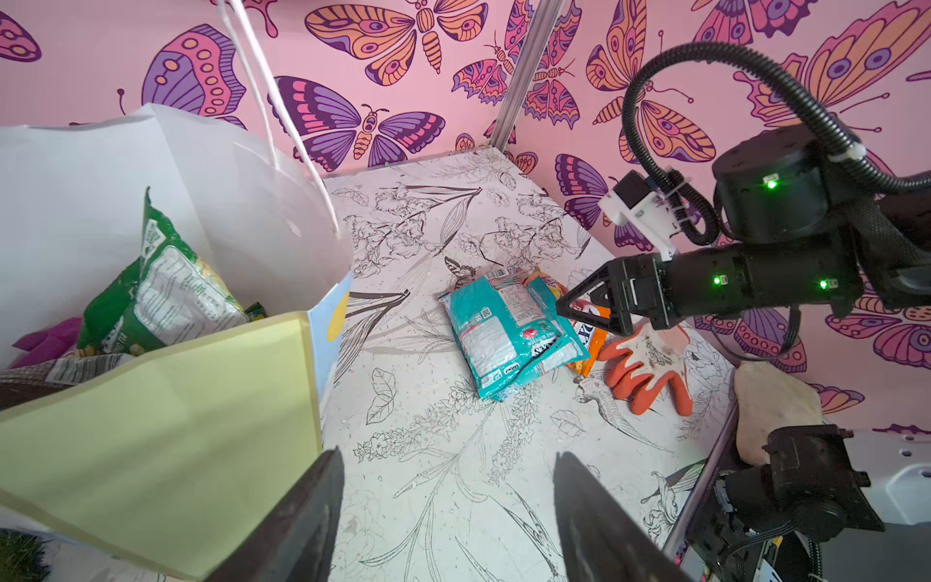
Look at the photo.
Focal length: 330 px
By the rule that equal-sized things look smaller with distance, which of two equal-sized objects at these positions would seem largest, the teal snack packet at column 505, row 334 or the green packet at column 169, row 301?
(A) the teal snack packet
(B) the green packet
(B)
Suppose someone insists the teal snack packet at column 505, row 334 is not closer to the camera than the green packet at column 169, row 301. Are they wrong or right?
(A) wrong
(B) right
(B)
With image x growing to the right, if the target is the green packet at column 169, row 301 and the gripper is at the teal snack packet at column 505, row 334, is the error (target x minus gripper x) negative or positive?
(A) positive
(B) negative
(B)
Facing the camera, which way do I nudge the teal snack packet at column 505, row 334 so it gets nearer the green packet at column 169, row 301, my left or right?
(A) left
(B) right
(B)
